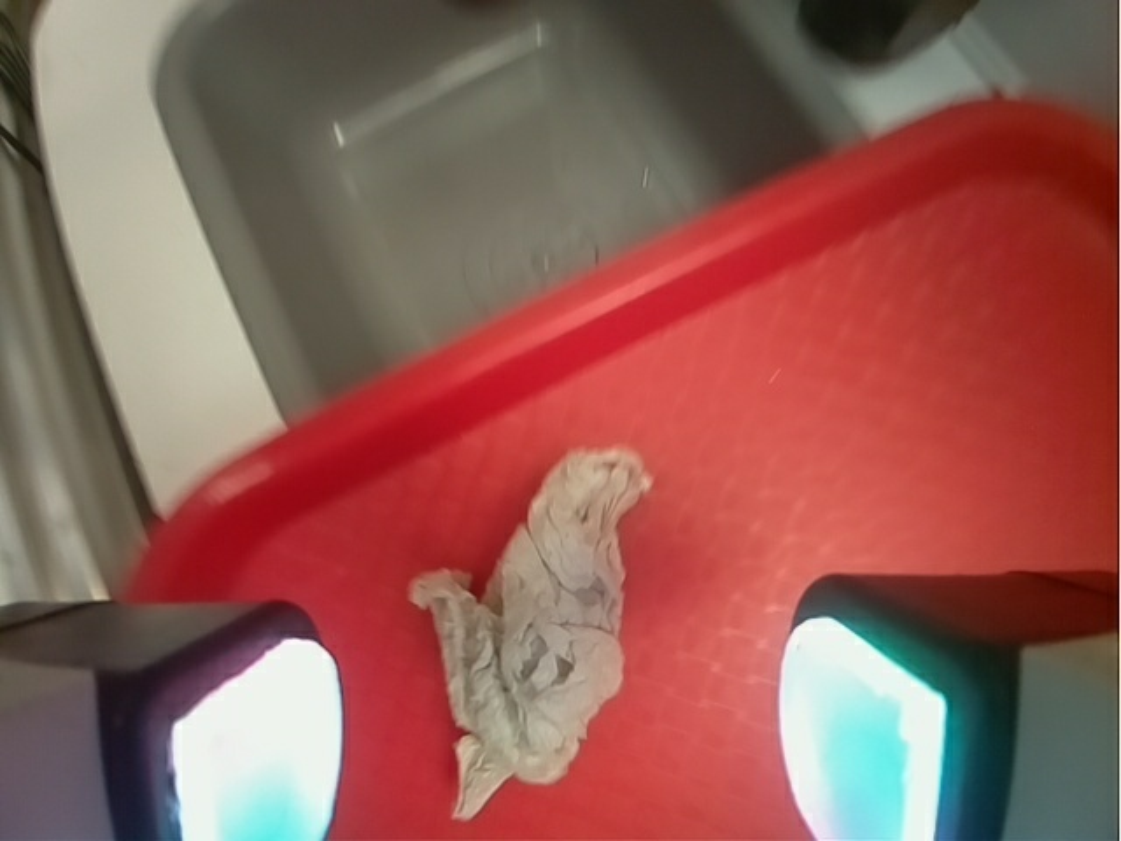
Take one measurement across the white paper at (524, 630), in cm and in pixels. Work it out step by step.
True size ≈ 3.7 cm
Edges: (432, 616), (620, 645)
Size in pixels = √((620 - 432)² + (645 - 616)²) = 190 px
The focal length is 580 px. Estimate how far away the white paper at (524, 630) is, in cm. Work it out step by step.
Depth = focal length · true size / size in pixels = 580 · 3.7 / 190 = 11.3 cm
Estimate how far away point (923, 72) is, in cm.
15.9
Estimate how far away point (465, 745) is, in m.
0.117
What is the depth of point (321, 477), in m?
0.140
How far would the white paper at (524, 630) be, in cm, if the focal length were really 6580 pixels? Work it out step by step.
Depth = focal length · true size / size in pixels = 6580 · 3.7 / 190 = 128.1 cm
